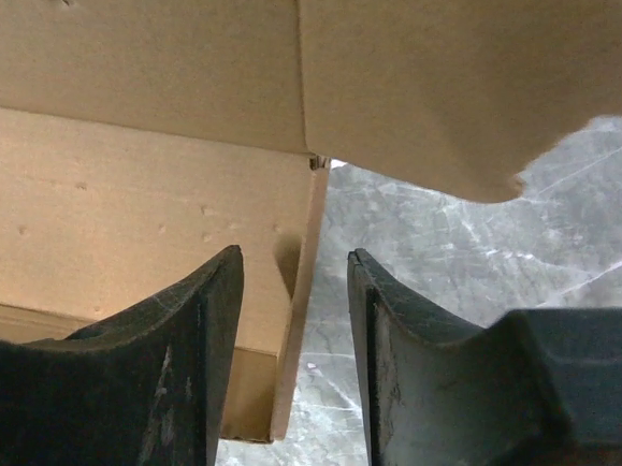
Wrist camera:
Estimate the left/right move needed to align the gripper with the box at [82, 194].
Left 3.8 inches.
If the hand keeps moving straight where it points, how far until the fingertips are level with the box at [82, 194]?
1.5 inches.
